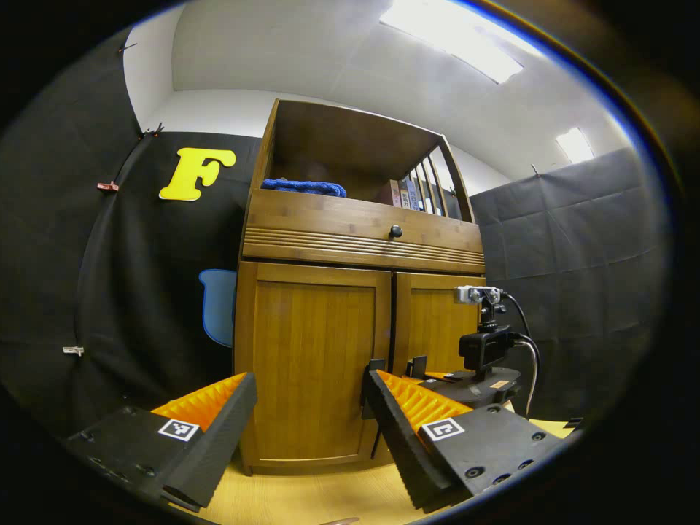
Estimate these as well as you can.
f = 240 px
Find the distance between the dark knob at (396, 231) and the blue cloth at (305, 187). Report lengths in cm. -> 22.0
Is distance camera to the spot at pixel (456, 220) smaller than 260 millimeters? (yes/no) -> No.
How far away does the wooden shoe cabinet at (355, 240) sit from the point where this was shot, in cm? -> 43.5
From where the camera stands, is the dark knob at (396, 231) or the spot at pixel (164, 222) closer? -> dark knob at (396, 231)
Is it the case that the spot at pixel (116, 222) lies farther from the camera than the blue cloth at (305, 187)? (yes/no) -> Yes.
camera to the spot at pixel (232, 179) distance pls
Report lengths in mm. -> 825
